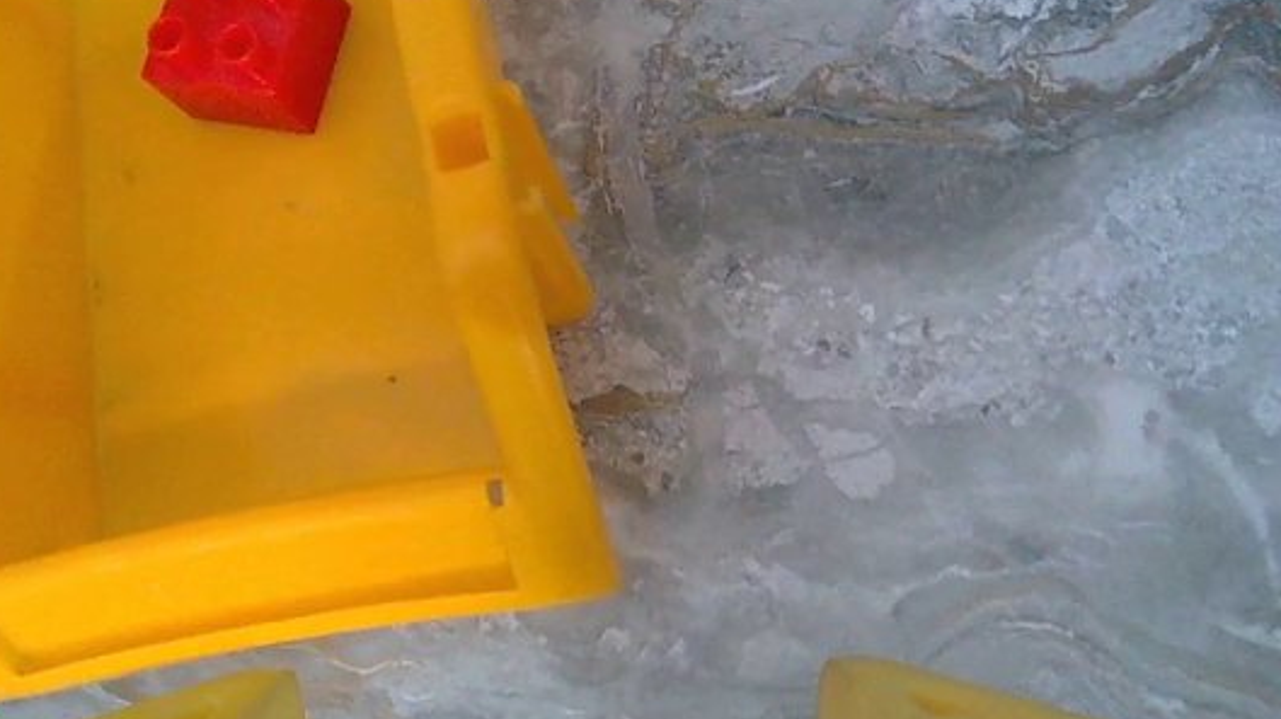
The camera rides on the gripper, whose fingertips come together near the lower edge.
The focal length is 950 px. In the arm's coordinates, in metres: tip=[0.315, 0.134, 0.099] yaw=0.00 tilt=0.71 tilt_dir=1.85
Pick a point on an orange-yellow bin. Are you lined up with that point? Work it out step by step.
Orange-yellow bin: pixel (146, 386)
Going straight down, the gripper lands at: (670, 648)
Gap right in the picture: about -0.108 m
Gap up in the picture: about 0.054 m
Picture right, in the arm's axes = (cos(yaw), sin(yaw)) = (cos(0.00), sin(0.00)) = (1.000, 0.000)
Picture up, in the arm's axes = (-sin(yaw), cos(yaw)) = (0.000, 1.000)
Move = gap right * picture right + gap up * picture up = -0.108 * (1.000, 0.000) + 0.054 * (0.000, 1.000) = (-0.108, 0.054) m
Target = tip + move = (0.315, 0.134) + (-0.108, 0.054) = (0.207, 0.188) m
Distance to move = sqrt((-0.108)^2 + 0.054^2) = 0.121 m
Lined up (within 0.02 m)? 0.121 >= 0.02, so no
